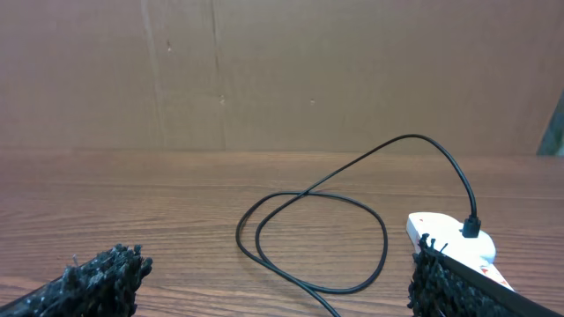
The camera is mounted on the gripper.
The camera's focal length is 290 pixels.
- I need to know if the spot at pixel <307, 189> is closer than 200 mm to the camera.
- No.
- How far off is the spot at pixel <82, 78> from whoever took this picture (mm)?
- Approx. 623 mm.
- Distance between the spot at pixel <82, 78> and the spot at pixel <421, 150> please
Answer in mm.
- Approx. 758 mm.
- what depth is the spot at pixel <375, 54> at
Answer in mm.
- Approx. 551 mm.
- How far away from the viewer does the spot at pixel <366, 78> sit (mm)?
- Approx. 572 mm.
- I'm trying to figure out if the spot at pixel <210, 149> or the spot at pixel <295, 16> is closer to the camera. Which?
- The spot at pixel <295, 16>.
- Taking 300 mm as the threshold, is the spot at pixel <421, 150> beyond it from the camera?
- Yes.
